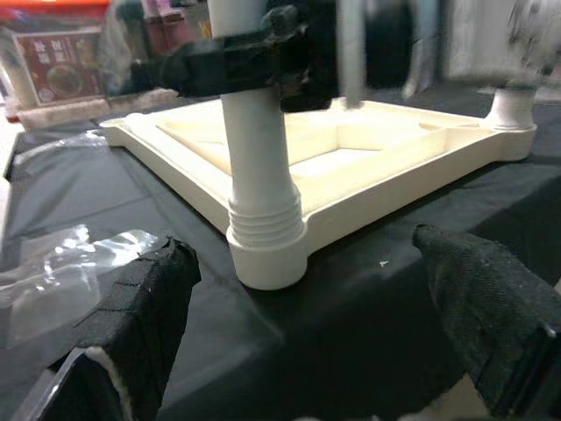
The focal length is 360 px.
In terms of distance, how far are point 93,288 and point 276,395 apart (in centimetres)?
15.1

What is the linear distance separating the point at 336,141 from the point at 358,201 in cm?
21.3

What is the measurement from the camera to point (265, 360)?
0.19 meters

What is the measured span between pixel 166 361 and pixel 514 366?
0.07 metres

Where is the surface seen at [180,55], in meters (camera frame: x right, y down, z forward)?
(-0.046, -0.070, 0.163)

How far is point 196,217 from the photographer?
13.35 inches

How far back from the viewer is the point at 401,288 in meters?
0.23

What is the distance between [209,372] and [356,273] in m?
0.11

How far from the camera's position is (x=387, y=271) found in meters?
0.24

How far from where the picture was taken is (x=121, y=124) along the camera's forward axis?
56.6 centimetres

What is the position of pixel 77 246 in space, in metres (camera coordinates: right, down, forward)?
(-0.176, 0.032, 0.310)

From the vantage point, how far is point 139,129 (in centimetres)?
51.7

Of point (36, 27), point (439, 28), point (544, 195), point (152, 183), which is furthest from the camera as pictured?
point (36, 27)

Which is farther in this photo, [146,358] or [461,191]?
[461,191]

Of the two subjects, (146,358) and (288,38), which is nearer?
(146,358)

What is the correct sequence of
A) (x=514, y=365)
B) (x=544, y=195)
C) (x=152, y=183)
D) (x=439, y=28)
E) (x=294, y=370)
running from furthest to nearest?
(x=152, y=183) → (x=544, y=195) → (x=294, y=370) → (x=439, y=28) → (x=514, y=365)

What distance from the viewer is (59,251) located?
12.01 inches

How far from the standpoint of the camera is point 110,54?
107.0 cm

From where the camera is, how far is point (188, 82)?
0.549 feet

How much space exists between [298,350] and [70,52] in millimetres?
1148

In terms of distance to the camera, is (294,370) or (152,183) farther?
(152,183)

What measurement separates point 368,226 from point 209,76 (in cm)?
17.8

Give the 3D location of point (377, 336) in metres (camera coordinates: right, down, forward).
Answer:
(0.059, 0.078, 0.218)
